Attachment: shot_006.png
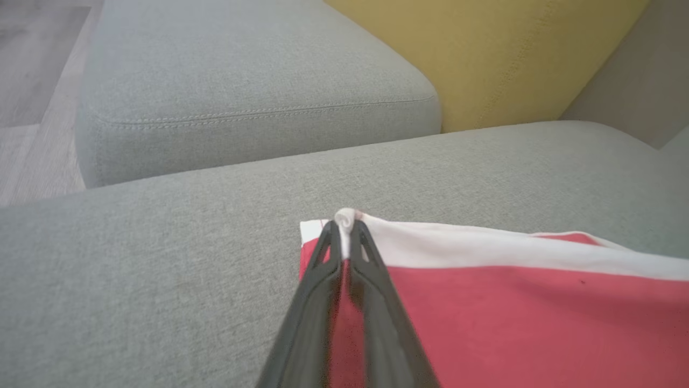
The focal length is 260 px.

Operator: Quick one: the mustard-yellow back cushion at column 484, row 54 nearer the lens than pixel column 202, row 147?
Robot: No
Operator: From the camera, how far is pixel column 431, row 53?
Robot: Approximately 52.9 cm
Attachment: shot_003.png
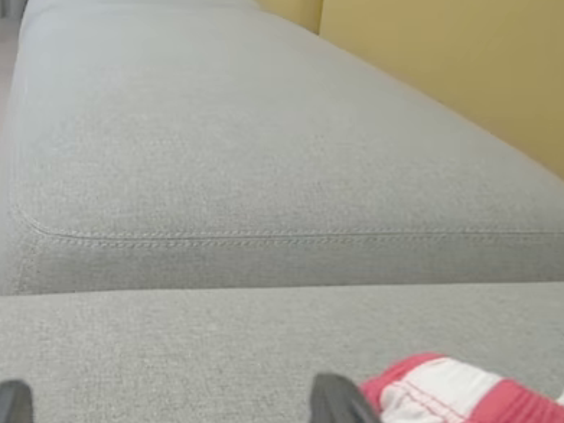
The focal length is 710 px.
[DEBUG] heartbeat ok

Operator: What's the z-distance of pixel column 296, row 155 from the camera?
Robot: Approximately 65.9 cm
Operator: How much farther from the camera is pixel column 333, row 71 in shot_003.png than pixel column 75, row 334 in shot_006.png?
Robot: 88.7 cm
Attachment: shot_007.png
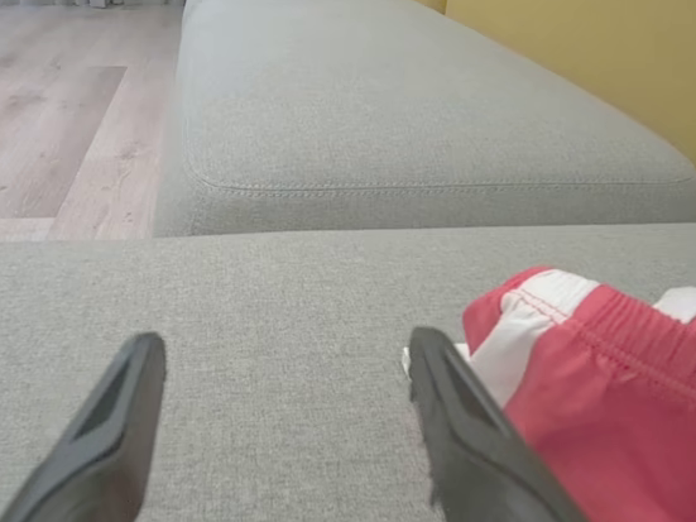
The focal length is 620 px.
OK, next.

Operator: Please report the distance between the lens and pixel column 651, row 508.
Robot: Approximately 15.0 cm
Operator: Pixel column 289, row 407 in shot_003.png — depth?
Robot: Approximately 28.4 cm
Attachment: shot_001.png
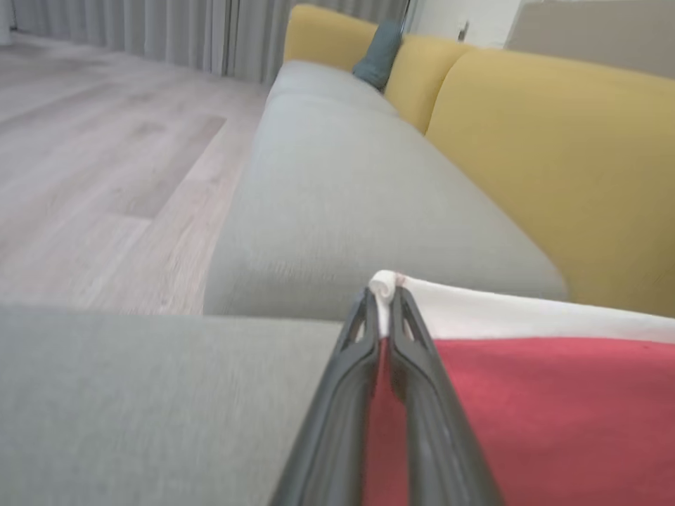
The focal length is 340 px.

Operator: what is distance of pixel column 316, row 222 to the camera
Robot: Approximately 47.9 cm
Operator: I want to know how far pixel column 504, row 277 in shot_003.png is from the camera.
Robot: Approximately 62.1 cm
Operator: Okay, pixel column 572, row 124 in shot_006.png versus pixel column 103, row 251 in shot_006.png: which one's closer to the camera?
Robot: Pixel column 103, row 251 in shot_006.png
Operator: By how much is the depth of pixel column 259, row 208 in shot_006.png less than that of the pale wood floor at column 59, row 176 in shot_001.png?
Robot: 97.9 cm
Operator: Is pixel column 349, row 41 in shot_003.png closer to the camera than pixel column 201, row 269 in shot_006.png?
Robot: No
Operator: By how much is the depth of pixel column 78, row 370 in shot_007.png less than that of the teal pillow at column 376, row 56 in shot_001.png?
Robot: 178.2 cm
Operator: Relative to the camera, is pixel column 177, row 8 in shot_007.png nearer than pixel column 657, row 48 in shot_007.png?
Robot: No
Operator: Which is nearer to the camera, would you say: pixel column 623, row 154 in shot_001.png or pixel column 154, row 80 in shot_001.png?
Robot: Pixel column 623, row 154 in shot_001.png
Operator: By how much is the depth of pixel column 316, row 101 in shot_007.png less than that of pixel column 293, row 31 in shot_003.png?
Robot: 69.3 cm
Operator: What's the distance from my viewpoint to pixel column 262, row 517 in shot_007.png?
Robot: Approximately 20.3 cm
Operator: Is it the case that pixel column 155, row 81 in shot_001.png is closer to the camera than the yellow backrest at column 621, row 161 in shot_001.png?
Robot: No
